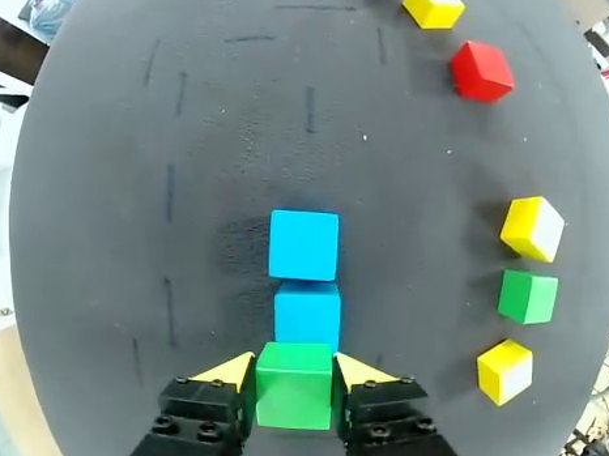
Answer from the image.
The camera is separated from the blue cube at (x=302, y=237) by twelve centimetres.
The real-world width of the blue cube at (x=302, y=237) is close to three centimetres.
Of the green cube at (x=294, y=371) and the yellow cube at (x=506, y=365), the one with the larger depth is the yellow cube.
